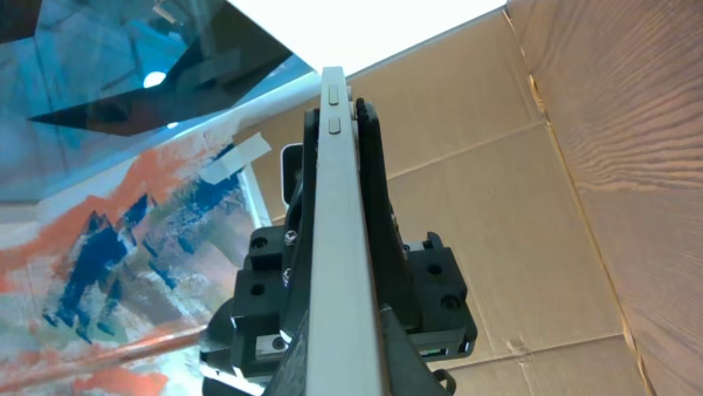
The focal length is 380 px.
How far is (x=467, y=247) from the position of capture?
69.8cm

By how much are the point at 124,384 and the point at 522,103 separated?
108.1 centimetres

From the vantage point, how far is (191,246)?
84.6cm

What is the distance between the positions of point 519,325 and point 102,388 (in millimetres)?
985

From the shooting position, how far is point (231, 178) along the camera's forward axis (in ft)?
2.690

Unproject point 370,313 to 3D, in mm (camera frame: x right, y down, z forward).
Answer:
(3, 21, 70)

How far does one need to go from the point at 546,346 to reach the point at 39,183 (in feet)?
3.774

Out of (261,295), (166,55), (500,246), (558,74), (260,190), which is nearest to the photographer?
(261,295)

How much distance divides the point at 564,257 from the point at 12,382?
1395 mm

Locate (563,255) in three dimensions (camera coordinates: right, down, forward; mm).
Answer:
(359, 98, 652)

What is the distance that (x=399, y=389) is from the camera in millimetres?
62

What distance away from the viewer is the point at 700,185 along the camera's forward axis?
1.007ft

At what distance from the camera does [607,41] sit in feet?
1.218

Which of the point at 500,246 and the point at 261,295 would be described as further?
the point at 500,246

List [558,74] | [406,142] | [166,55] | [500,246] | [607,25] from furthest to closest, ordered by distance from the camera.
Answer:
[406,142]
[500,246]
[166,55]
[558,74]
[607,25]

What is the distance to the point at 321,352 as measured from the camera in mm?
64

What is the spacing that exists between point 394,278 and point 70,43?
0.617m

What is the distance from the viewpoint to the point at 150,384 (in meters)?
0.883

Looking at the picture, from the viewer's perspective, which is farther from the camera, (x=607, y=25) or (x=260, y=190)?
(x=260, y=190)

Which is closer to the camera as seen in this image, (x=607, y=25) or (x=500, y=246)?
(x=607, y=25)

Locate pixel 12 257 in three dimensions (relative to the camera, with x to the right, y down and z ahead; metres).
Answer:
(-0.930, 0.162, 1.000)

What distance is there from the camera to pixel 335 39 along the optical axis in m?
0.635

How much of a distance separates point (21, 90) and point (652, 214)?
0.870 m
